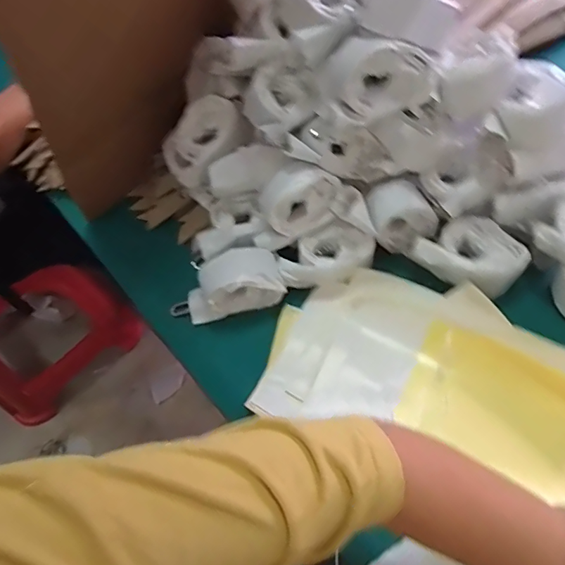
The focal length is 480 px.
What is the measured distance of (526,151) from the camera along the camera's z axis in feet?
1.649

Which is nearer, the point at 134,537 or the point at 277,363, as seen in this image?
the point at 134,537

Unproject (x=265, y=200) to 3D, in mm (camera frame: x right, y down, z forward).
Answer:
(-20, -96, 568)

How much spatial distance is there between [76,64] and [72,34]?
39mm

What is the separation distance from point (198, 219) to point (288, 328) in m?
0.212

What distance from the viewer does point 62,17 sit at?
0.428 m

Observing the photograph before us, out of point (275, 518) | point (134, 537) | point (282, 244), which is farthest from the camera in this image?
point (282, 244)

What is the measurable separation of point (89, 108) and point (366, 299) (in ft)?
1.268

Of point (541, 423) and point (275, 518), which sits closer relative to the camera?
point (275, 518)

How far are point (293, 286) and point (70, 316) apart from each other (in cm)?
121.1

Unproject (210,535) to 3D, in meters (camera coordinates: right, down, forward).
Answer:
(-0.031, 0.108, 0.206)

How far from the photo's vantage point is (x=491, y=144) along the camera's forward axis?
0.508m

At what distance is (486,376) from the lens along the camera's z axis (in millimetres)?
488

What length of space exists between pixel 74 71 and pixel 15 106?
363mm

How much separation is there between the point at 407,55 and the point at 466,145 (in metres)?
0.133

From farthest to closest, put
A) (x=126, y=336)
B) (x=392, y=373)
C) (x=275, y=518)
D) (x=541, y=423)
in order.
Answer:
1. (x=126, y=336)
2. (x=392, y=373)
3. (x=541, y=423)
4. (x=275, y=518)

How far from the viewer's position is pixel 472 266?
53.5 cm

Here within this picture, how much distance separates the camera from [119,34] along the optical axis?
0.499 meters

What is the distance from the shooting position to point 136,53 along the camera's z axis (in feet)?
1.771

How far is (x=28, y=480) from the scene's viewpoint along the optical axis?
0.625ft

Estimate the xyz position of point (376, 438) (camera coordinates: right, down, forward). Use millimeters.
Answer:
(53, 88, 271)

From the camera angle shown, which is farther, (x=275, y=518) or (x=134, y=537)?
(x=275, y=518)

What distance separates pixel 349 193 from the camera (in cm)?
54.2
